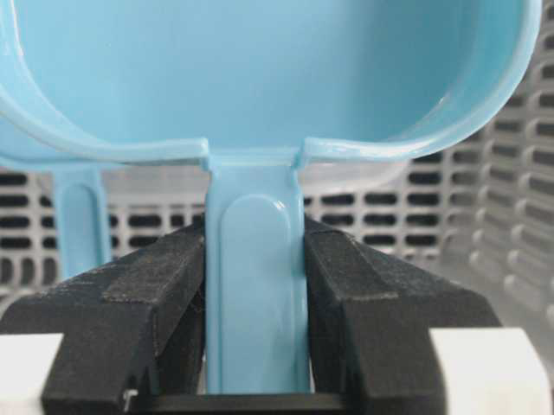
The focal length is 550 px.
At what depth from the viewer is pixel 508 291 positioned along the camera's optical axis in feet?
1.058

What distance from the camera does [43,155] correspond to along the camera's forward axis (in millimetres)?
283

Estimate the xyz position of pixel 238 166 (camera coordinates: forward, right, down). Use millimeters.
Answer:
(137, -7, -9)

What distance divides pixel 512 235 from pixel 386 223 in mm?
84

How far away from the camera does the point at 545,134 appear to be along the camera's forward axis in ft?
0.971

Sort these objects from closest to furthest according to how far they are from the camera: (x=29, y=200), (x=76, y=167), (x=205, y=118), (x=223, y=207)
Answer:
(x=223, y=207)
(x=205, y=118)
(x=76, y=167)
(x=29, y=200)

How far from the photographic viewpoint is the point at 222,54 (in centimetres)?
17.7

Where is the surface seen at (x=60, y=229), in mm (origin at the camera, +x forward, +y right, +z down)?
(289, -109, 13)

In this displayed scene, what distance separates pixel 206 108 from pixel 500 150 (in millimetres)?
225

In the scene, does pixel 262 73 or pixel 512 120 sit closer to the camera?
pixel 262 73

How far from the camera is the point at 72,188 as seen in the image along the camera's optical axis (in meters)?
0.286

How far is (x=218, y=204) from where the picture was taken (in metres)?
0.134

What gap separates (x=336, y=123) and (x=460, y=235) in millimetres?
228

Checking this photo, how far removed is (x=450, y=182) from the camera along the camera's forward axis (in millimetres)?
369

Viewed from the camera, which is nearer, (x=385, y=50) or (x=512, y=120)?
(x=385, y=50)

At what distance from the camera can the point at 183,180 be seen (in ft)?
0.967

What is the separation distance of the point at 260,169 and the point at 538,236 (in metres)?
0.223

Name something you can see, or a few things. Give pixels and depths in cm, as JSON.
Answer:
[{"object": "pan", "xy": [260, 78], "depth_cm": 17.7}]
